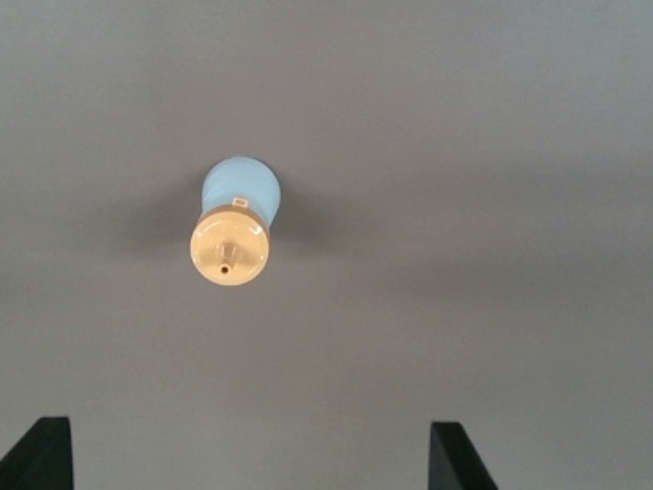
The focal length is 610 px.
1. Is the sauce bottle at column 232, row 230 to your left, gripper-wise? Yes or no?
yes
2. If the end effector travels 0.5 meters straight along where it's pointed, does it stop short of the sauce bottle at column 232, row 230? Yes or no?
no
